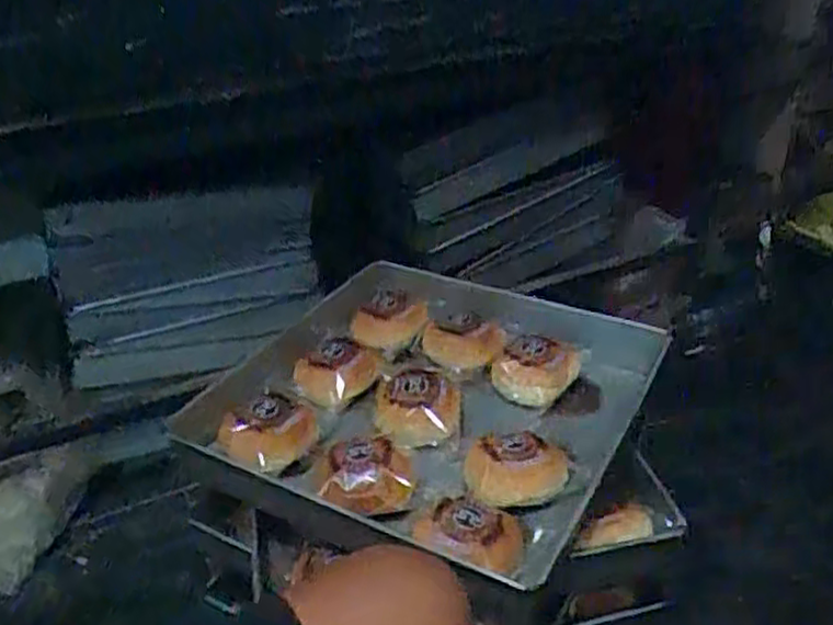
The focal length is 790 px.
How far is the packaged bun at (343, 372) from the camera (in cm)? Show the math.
Edge pixels: (302, 396), (369, 347)
Real size ≈ 9.7 cm
Apparent size = √((369 - 302)² + (396 - 347)²) = 83 px
Depth = focal length · real size / apparent size = 790 · 9.7 / 83 = 92.3 cm
